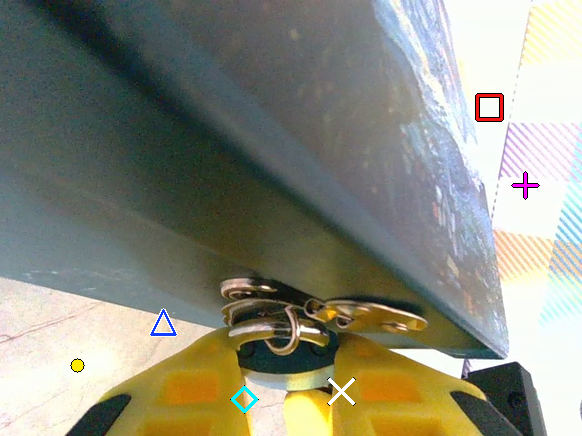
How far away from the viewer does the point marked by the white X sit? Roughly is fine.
6 centimetres

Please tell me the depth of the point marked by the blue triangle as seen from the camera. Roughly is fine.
15 centimetres

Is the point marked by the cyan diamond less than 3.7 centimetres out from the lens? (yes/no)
no

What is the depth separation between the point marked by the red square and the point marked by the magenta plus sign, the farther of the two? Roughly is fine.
13 centimetres

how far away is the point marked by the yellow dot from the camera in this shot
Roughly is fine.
13 centimetres

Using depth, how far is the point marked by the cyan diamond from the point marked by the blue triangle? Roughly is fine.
10 centimetres

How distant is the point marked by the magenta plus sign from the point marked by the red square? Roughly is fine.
20 centimetres

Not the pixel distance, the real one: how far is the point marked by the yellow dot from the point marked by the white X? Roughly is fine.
11 centimetres

